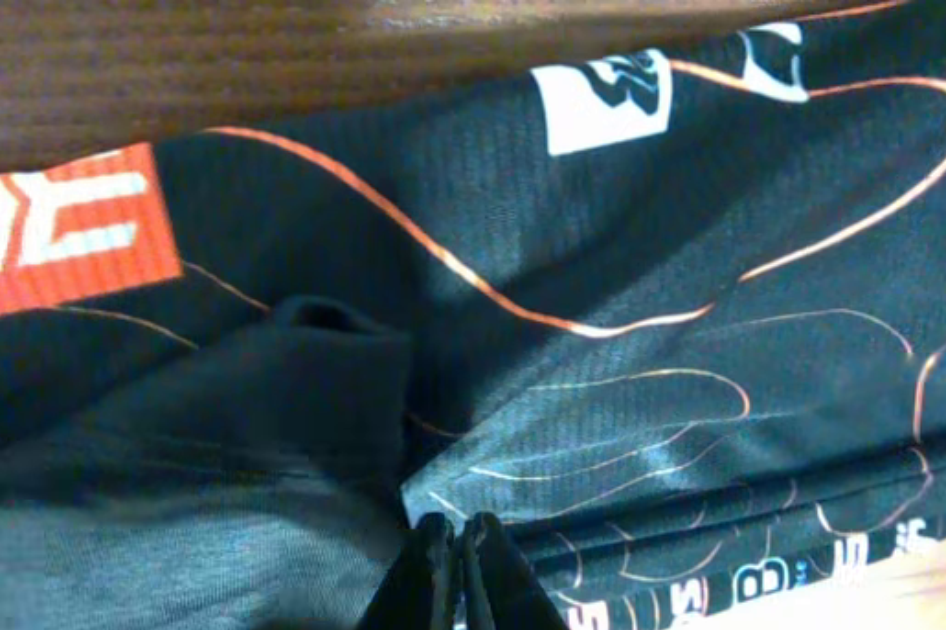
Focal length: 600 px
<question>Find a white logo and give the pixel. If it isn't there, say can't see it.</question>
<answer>[603, 107]</answer>
